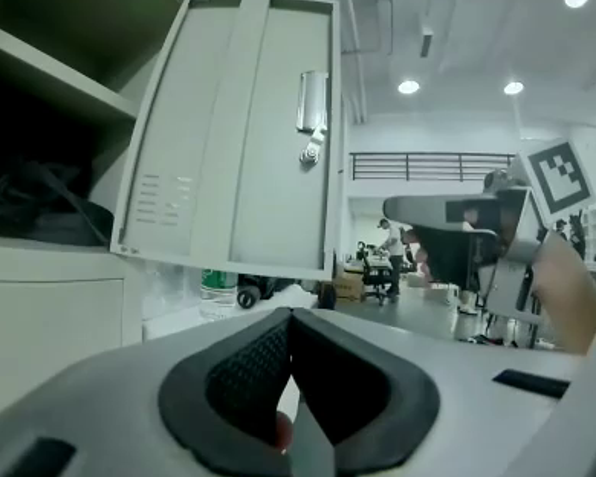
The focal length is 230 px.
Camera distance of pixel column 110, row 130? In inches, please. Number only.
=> 12.2
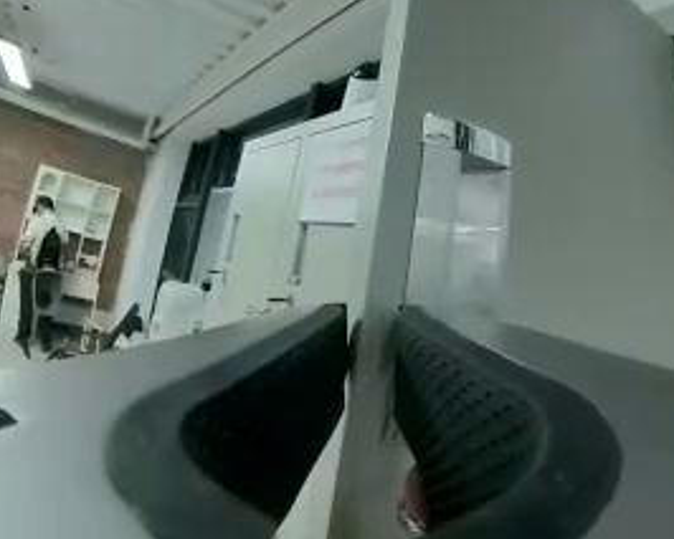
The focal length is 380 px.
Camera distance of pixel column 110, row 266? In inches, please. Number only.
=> 170.6
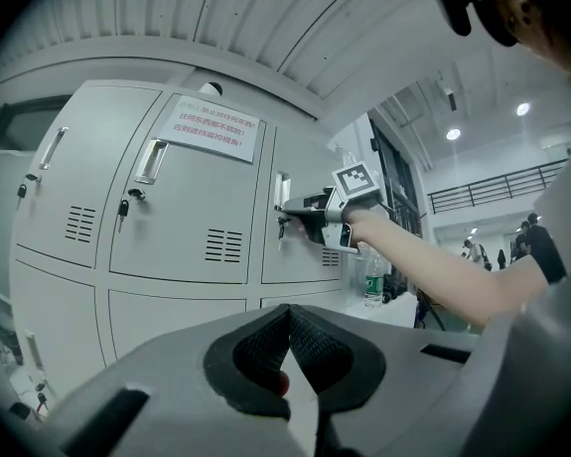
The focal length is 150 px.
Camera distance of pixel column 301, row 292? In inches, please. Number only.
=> 13.9
